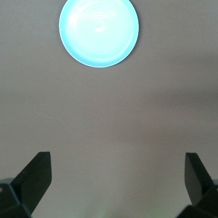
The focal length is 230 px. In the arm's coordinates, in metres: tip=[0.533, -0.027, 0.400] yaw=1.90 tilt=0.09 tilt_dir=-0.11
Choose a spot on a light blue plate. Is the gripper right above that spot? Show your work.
Light blue plate: pixel (99, 25)
Where the gripper would land: (134, 76)
Gap right in the picture: about -0.080 m
Gap up in the picture: about 0.126 m
Picture right, in the arm's axes = (cos(yaw), sin(yaw)) = (cos(1.90), sin(1.90)) = (-0.323, 0.946)
Picture up, in the arm's axes = (-sin(yaw), cos(yaw)) = (-0.946, -0.323)
Move = gap right * picture right + gap up * picture up = -0.080 * (-0.323, 0.946) + 0.126 * (-0.946, -0.323) = (-0.093, -0.116) m
Target = tip + move = (0.533, -0.027) + (-0.093, -0.116) = (0.440, -0.143) m
Length of the move = sqrt((-0.093)^2 + (-0.116)^2) = 0.149 m
Lined up (within 0.02 m)? 0.149 >= 0.02, so no
